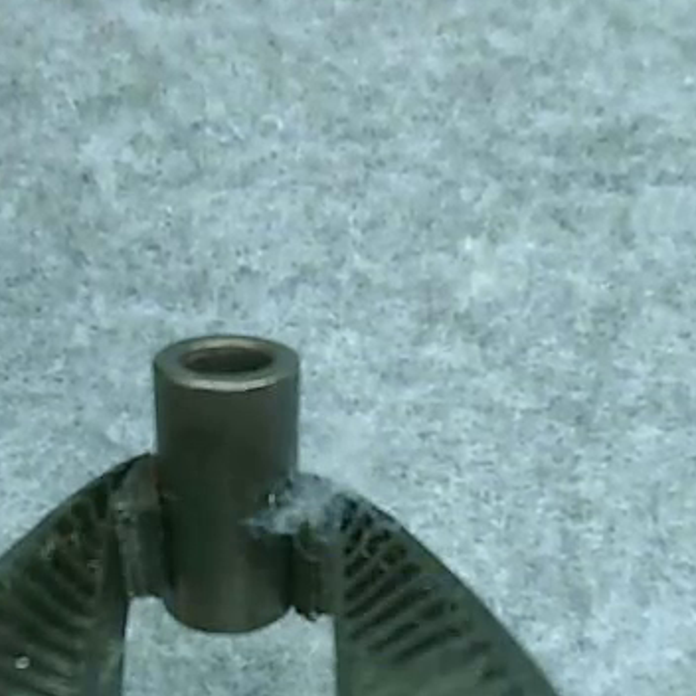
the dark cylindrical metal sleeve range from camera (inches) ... 4
